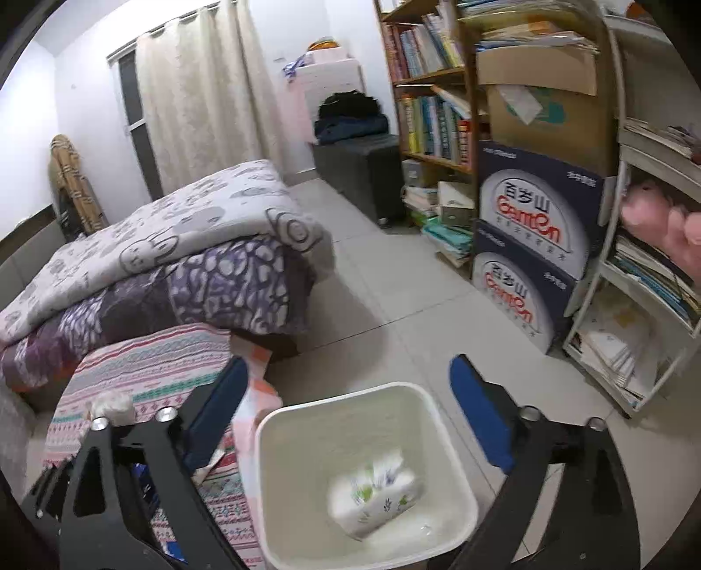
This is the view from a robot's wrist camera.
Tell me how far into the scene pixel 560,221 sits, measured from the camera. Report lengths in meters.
0.428 m
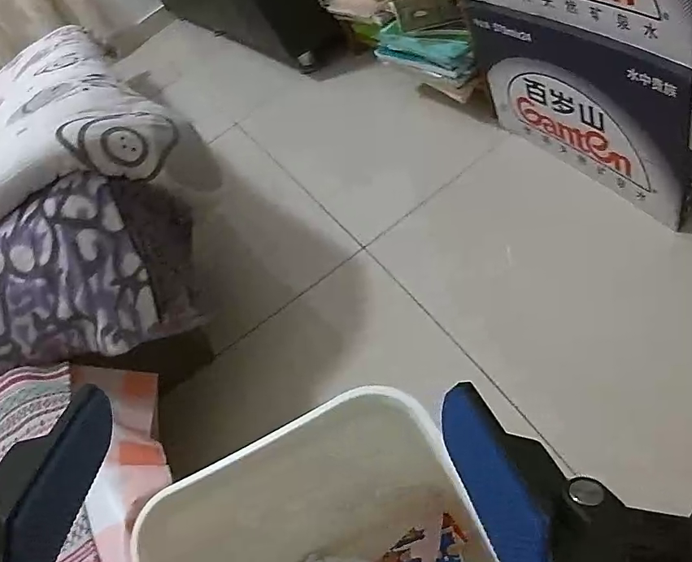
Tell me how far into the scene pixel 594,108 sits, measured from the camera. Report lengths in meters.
0.548 m
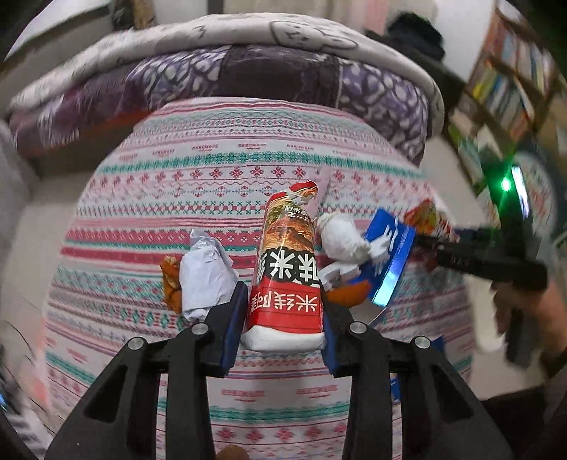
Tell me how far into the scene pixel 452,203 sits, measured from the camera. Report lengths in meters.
0.661 m
